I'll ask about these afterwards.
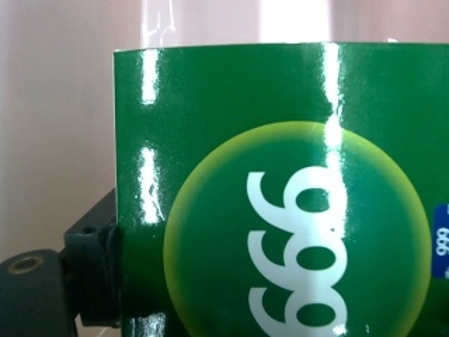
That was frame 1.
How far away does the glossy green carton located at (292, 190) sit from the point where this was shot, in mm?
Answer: The depth is 64 millimetres.
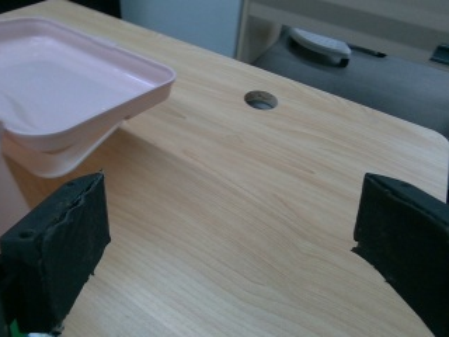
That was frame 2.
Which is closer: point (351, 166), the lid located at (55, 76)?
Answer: the lid located at (55, 76)
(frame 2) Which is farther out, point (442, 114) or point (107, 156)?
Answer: Point (442, 114), I'd say.
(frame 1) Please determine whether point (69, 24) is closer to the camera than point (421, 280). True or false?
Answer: false
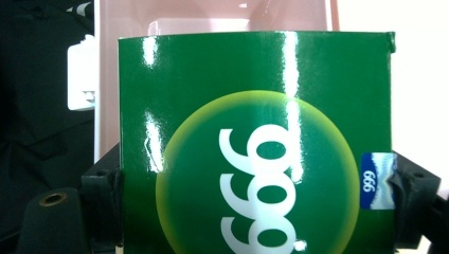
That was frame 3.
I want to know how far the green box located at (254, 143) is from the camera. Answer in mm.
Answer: Somewhere near 65 millimetres.
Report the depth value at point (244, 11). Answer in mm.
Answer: Around 278 millimetres.
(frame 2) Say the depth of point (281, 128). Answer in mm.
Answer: The depth is 415 millimetres.
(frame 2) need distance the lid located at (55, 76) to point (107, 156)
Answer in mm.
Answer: They're about 98 millimetres apart.
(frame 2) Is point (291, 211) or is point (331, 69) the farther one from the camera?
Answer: Point (331, 69) is deeper.
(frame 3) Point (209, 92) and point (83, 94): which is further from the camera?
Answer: Point (83, 94), I'd say.
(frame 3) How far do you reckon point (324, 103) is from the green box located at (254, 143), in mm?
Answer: Around 23 millimetres, point to point.
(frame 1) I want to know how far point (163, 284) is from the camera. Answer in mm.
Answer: Depth: 70 millimetres.
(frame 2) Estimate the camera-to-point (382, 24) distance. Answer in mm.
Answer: Roughly 1277 millimetres from the viewpoint.
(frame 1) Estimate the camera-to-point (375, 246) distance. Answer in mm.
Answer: Its depth is about 63 millimetres.
